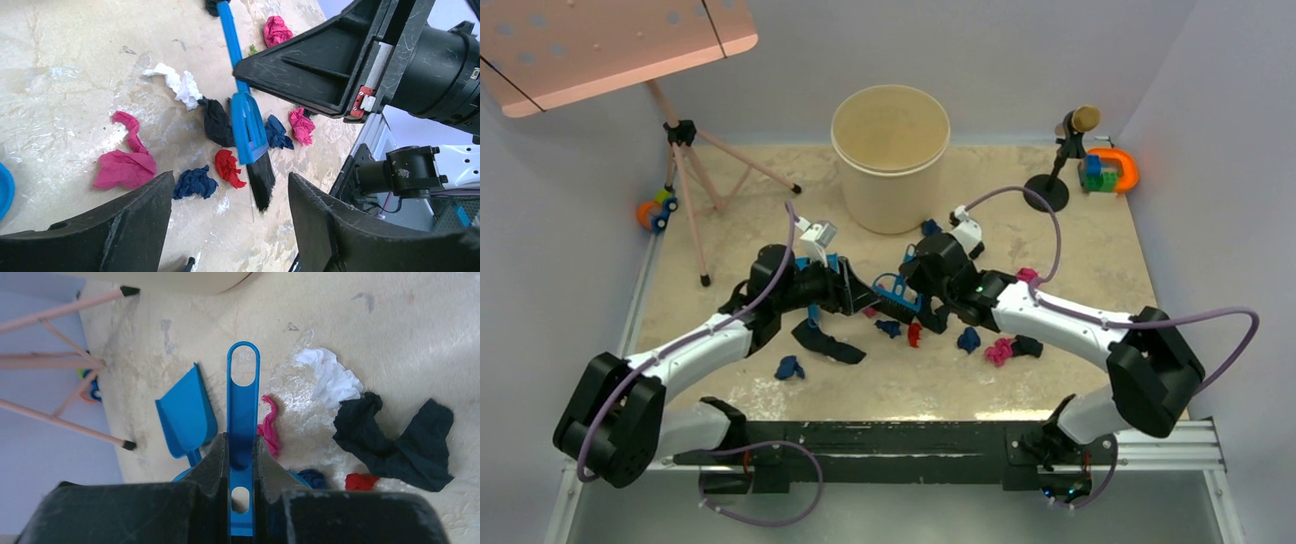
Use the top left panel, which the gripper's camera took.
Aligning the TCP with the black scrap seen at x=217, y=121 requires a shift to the left.
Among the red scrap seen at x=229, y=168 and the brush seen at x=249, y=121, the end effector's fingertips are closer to the brush.
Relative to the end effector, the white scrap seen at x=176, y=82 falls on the left.
